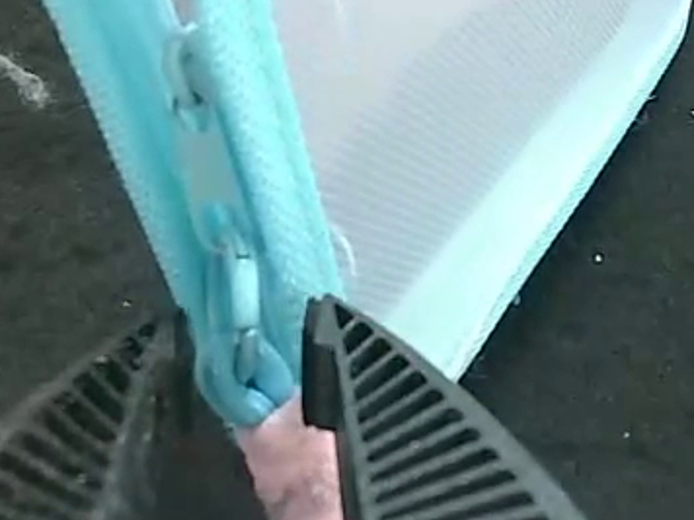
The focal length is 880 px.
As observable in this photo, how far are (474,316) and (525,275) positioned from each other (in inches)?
0.87

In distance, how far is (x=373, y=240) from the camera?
0.600 ft

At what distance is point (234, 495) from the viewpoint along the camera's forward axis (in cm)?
18.5

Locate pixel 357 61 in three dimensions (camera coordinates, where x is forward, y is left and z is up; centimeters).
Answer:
(16.9, -0.2, 3.8)

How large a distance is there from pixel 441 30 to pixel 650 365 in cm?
9.5

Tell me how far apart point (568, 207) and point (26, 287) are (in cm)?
13.4

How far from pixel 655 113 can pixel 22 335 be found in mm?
181

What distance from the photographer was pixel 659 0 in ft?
0.845

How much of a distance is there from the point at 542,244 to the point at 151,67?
0.131m

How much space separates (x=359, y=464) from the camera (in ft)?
0.324

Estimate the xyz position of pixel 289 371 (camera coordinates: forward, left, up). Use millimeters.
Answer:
(138, 9, -17)

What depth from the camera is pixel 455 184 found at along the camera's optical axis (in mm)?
199

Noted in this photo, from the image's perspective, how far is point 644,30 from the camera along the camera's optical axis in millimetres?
252

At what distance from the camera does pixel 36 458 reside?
0.098 meters

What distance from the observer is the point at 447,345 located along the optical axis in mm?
194

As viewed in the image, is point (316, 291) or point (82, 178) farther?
point (82, 178)

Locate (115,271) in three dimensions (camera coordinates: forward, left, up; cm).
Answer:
(20.1, 5.4, -0.3)

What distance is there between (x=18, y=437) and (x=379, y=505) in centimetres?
4.2

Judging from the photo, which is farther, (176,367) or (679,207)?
(679,207)

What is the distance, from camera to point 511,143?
0.212 metres

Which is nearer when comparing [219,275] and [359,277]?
[219,275]
